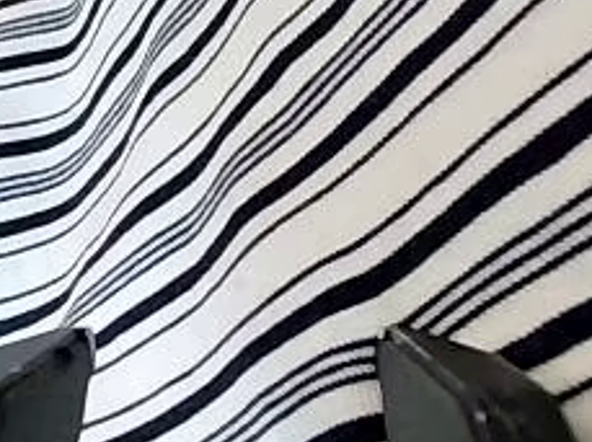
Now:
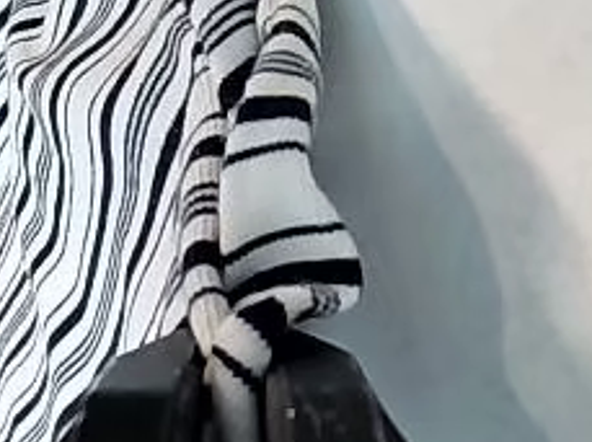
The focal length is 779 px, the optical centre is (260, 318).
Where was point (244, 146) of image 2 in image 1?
out of view
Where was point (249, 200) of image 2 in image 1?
out of view
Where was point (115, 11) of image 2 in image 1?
out of view
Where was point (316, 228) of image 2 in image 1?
out of view
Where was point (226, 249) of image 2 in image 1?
out of view
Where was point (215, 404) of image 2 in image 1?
out of view
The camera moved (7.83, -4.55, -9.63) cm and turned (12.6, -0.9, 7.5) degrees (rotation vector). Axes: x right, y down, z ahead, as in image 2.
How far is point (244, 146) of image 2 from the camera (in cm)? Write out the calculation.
Same point in image 1: out of view, so can't triangulate
Depth ~ 10.4 cm
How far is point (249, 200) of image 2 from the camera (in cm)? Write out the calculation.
Same point in image 1: out of view, so can't triangulate
Depth ~ 10.0 cm
